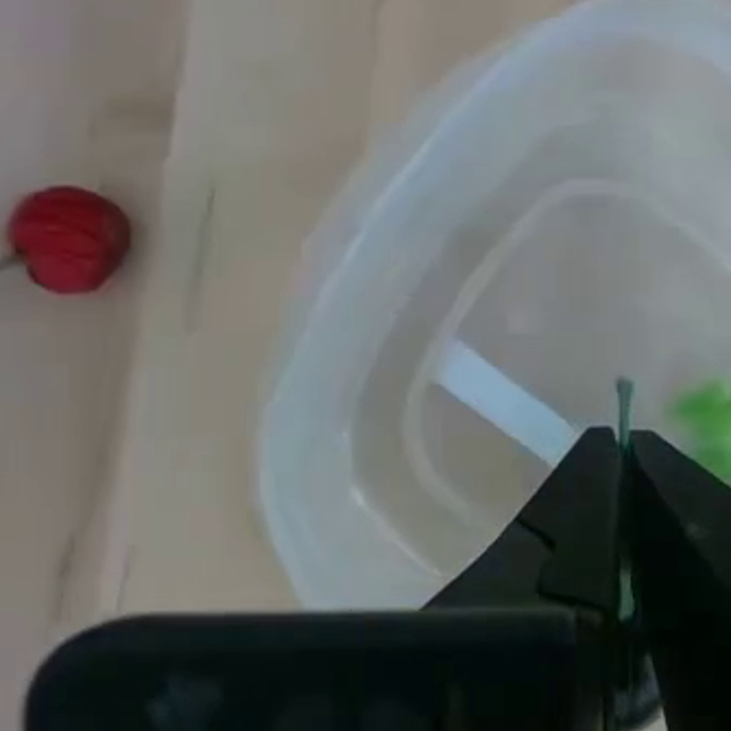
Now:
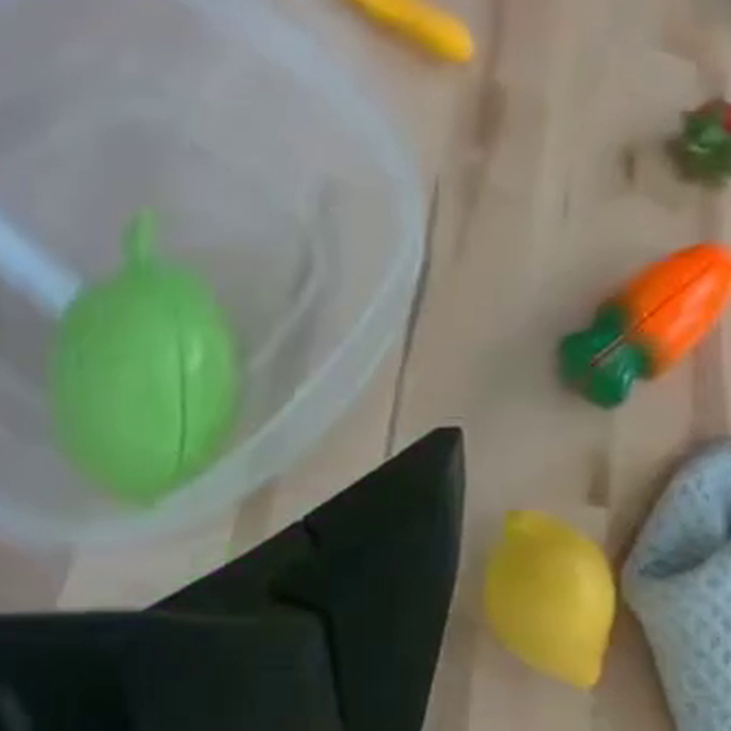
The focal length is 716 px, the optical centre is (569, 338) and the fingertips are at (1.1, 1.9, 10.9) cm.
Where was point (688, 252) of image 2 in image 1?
out of view
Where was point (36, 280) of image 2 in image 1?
[525, 427]
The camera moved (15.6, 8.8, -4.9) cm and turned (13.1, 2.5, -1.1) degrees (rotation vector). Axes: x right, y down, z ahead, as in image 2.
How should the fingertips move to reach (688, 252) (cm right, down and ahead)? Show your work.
In image 1: out of view, so can't triangulate
Depth ≈ 29.8 cm
Right of the camera = (x - centre x) · depth / focal length = (688 - 569) · 29.8 / 716 = 5.0 cm
Down from the camera = (y - centre y) · depth / focal length = (252 - 338) · 29.8 / 716 = -3.6 cm
From the fingertips = (right, down, depth) - fingertips = (5.0, -3.6, 29.8) - (1.1, 1.9, 10.9) = (3.9, -5.5, 18.9) cm
Would closing now pinch that exact spot? no
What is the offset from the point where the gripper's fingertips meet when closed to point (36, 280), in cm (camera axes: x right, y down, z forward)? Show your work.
In image 1: (525, 427)
Lens distortion: small
Without the rotation = (525, 427) rotated by (-13.1, -2.5, 1.1) degrees = (487, 601)
Disparity in x = 487 - 36 = 451 px
Pixels from centre = 487 - 569 = -82 px
Depth = (focal length · move right - pixels from centre · move ahead) / disparity = (716 · 15.6 - (-82) · (-4.9)) / 451 = (11169.6 - 401.8) / 451 = 10767.8 / 451 = 23.9 cm
Right of the camera ≈ -18.1 cm
Down from the camera ≈ -2.0 cm
From the fingertips = (right, down, depth) - fingertips = (-18.1, -2.0, 23.9) - (1.1, 1.9, 10.9) = (-19.2, -3.9, 13.0) cm
Would closing now pinch that exact spot? no
